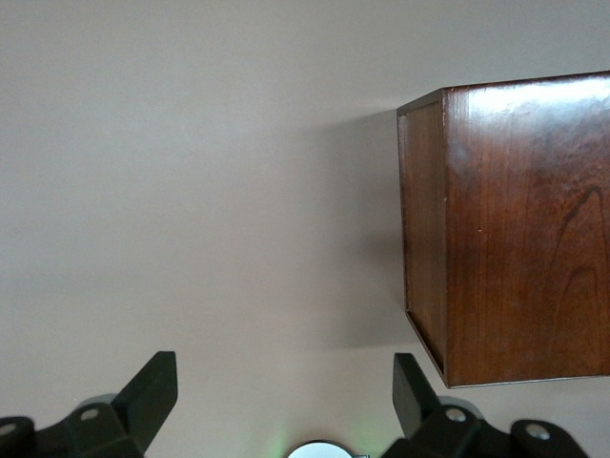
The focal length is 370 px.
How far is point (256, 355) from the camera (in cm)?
67.3
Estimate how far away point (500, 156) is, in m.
0.38
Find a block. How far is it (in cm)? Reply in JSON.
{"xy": [505, 161], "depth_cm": 38.3}
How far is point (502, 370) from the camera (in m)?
0.44
